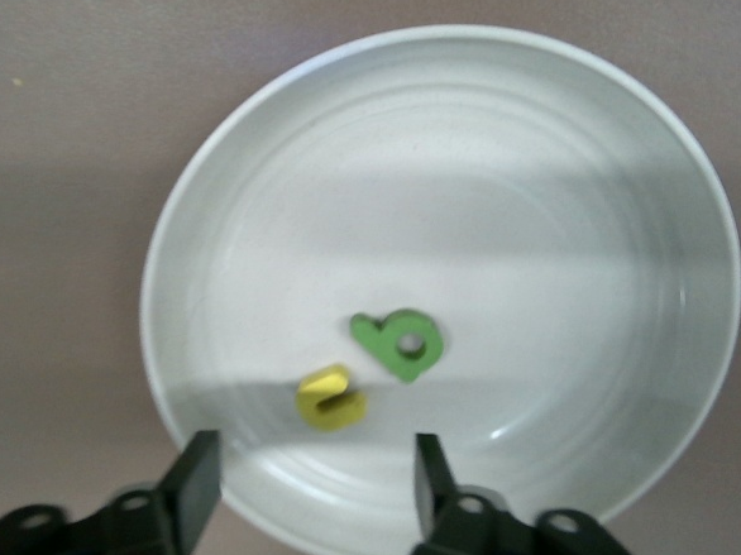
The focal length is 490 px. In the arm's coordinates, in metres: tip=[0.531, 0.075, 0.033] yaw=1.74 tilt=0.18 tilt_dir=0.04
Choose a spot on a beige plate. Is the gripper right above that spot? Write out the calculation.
Beige plate: at (450, 36)
Where the gripper would land: (325, 411)
Offset right in the image ≈ 0.038 m
Offset up in the image ≈ 0.129 m
Image right, in the arm's axes = (cos(yaw), sin(yaw)) = (cos(1.74), sin(1.74)) = (-0.168, 0.986)
Image up, in the arm's axes = (-sin(yaw), cos(yaw)) = (-0.986, -0.168)
Move = offset right × image right + offset up × image up = 0.038 × (-0.168, 0.986) + 0.129 × (-0.986, -0.168) = (-0.134, 0.016) m
Goal = tip + move = (0.531, 0.075) + (-0.134, 0.016) = (0.397, 0.091) m
Length of the move = √((-0.134)² + 0.016²) = 0.135 m
Lined up (within 0.02 m)? 0.135 ≥ 0.02, so no
